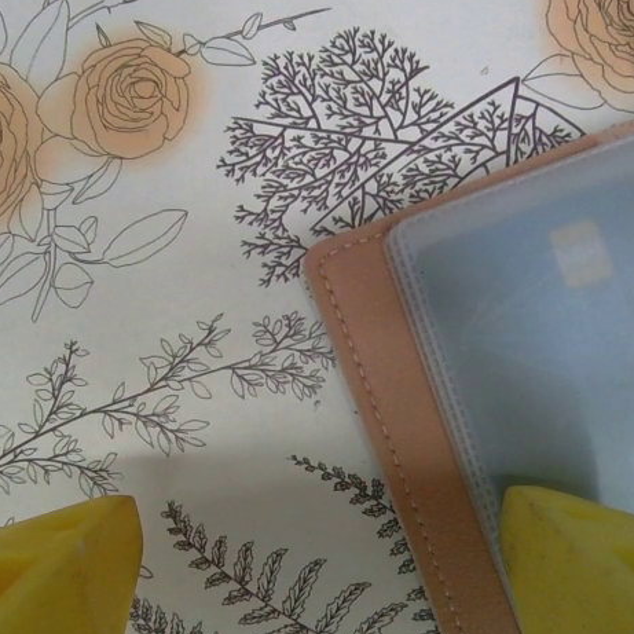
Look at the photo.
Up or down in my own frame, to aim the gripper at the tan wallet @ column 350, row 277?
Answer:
up
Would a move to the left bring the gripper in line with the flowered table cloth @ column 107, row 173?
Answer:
Yep.
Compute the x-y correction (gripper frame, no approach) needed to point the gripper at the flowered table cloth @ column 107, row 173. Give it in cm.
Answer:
left 4.6; up 5.0
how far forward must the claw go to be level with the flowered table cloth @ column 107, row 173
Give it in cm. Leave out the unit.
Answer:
4.8
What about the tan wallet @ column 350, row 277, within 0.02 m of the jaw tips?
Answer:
Nope.
